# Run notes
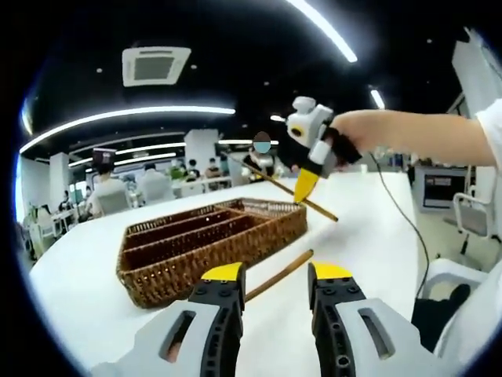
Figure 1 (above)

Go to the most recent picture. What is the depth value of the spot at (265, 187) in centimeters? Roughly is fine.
about 107 cm
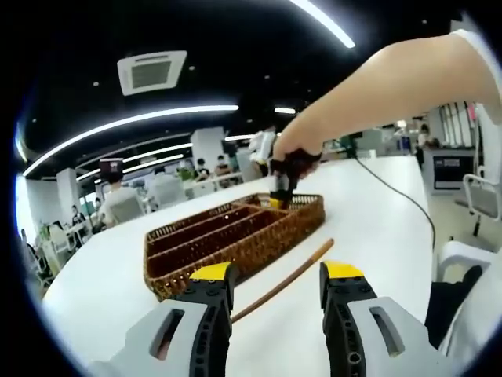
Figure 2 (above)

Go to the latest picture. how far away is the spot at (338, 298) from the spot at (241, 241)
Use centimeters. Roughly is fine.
about 16 cm
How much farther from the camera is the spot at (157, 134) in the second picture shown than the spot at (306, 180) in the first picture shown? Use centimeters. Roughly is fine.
320 cm
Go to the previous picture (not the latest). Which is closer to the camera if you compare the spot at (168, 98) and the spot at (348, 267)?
the spot at (348, 267)
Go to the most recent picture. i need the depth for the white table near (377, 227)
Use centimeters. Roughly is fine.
about 24 cm
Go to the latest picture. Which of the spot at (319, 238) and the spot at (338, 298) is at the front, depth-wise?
the spot at (338, 298)
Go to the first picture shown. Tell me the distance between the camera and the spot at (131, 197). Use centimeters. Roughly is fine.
about 146 cm
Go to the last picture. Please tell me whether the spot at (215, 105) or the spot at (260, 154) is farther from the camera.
the spot at (215, 105)
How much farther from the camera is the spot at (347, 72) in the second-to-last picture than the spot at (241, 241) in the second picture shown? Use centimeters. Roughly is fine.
202 cm
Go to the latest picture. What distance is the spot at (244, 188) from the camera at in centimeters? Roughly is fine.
about 102 cm
